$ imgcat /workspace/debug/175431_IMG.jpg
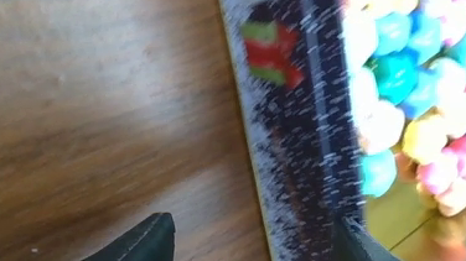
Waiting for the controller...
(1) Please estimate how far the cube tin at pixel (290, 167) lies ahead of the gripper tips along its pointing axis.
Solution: The cube tin at pixel (290, 167): 2.5 centimeters.
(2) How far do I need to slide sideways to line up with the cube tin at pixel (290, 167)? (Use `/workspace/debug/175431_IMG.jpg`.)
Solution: Close to 1.2 centimeters to the right.
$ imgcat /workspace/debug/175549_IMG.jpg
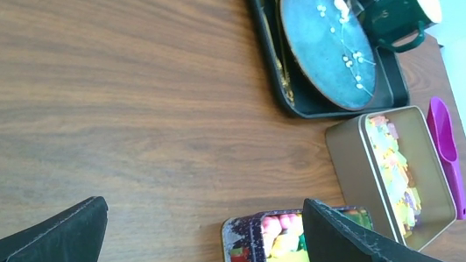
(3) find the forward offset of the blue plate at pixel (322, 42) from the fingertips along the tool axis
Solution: 37.5 centimeters along the approach axis.
